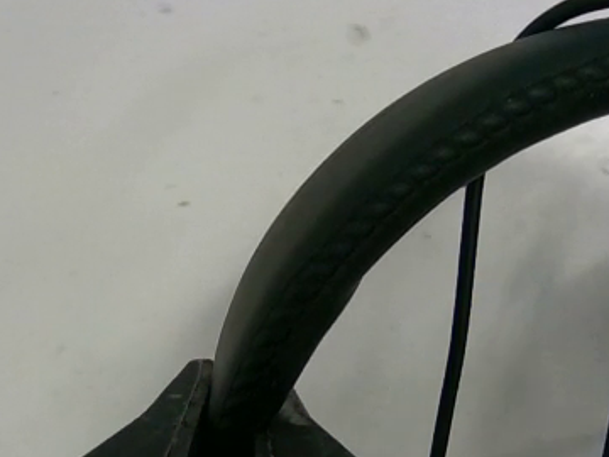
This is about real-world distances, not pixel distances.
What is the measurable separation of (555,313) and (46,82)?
9.27 inches

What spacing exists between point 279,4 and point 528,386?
7.07 inches

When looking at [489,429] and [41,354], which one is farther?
[41,354]

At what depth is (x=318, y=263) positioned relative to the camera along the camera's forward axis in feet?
0.328

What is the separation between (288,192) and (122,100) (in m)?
0.083

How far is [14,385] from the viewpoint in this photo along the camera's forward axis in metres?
0.303

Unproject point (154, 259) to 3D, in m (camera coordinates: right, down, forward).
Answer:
(-0.066, 0.014, 0.287)

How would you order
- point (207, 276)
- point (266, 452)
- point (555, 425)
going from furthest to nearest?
point (207, 276)
point (555, 425)
point (266, 452)

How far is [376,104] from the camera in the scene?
0.877ft

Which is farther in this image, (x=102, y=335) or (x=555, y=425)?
(x=102, y=335)

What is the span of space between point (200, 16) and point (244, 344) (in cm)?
21.0

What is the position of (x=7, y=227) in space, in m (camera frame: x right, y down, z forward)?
(-0.139, -0.001, 0.301)

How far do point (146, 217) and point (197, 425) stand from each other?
0.193 m

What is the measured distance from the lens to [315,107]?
272 mm

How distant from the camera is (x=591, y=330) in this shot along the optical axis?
0.253 meters

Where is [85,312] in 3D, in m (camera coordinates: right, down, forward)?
(-0.100, 0.038, 0.294)

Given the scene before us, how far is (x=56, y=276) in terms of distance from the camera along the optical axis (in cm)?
29.7

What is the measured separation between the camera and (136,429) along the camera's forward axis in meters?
0.100

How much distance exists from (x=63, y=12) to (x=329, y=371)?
193 millimetres

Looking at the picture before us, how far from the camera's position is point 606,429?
0.252 meters

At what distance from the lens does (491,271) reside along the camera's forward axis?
260 mm

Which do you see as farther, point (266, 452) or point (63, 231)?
point (63, 231)

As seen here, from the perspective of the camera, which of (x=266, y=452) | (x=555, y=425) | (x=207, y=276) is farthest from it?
(x=207, y=276)
